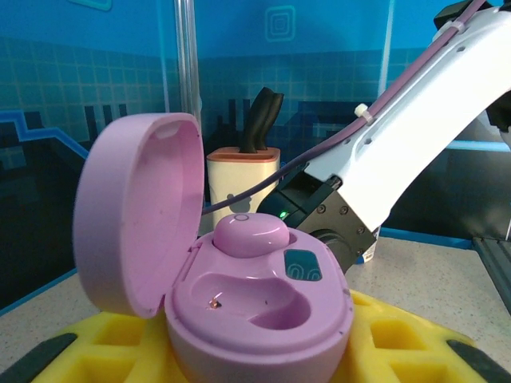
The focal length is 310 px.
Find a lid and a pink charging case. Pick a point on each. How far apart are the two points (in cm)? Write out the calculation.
Lid: pixel (139, 203), depth ≈ 6.6 cm
Pink charging case: pixel (252, 294), depth ≈ 6.8 cm
Gap across the image ≈ 3.1 cm
Depth gap = 6.8 - 6.6 = 0.2 cm
Straight-line distance = √(gap across the image² + depth gap²) = √(3.1² + 0.2²) = 3.1 cm
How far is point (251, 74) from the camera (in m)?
0.799
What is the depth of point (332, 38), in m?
0.702
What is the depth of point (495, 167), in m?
0.642
